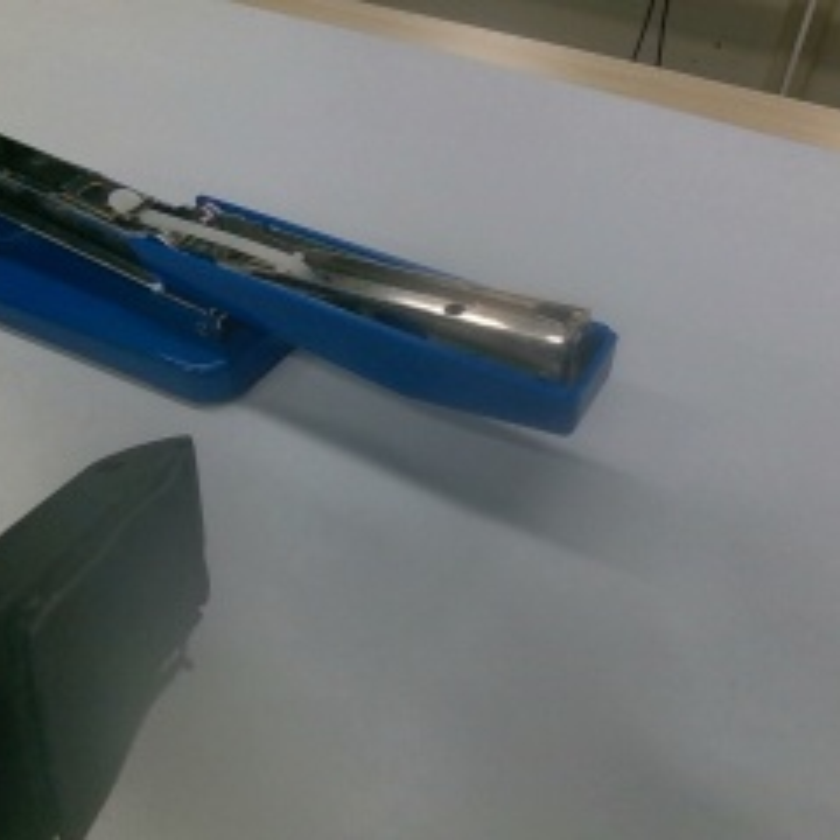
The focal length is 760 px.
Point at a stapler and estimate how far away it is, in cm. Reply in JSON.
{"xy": [176, 292], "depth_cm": 18.3}
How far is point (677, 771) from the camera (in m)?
0.128
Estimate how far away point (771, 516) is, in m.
0.167
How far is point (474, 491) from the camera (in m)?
0.169
